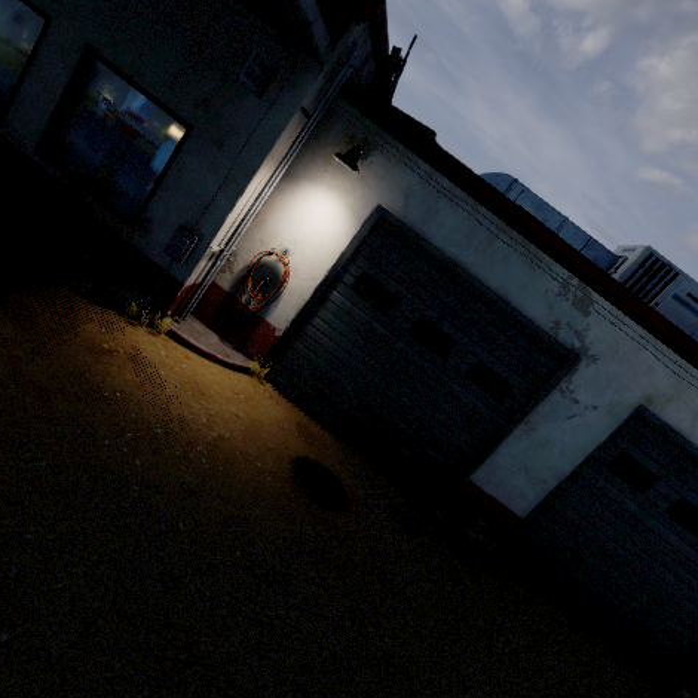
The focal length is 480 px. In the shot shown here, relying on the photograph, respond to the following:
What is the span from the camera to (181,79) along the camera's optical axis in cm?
580

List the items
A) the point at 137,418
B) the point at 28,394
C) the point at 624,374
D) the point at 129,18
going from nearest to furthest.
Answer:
the point at 28,394 < the point at 137,418 < the point at 129,18 < the point at 624,374

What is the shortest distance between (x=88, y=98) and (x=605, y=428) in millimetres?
8405

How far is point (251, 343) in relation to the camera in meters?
7.34

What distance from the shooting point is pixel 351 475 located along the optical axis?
686 cm

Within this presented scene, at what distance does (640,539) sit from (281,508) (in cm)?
574

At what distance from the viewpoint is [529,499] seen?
738cm

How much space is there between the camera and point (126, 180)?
6.18 metres

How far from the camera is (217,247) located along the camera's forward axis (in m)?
6.43

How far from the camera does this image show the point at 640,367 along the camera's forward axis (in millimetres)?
6829

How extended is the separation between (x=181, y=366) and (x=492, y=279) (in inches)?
174

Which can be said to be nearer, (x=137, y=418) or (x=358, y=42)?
(x=137, y=418)

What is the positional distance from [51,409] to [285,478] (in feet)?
8.89

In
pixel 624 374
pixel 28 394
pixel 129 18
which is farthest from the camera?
pixel 624 374

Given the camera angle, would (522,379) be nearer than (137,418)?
No

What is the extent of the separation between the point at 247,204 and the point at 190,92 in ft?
4.89

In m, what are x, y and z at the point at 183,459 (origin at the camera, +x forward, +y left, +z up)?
(4.69, 1.68, -1.11)

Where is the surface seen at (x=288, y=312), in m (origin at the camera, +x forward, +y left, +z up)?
(7.18, 0.94, 0.55)

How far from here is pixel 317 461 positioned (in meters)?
6.60

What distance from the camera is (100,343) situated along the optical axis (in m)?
5.29

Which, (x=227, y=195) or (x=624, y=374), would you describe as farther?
(x=624, y=374)

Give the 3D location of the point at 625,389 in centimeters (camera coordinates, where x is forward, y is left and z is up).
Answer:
(691, -383, -57)

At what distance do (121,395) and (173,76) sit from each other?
404 centimetres
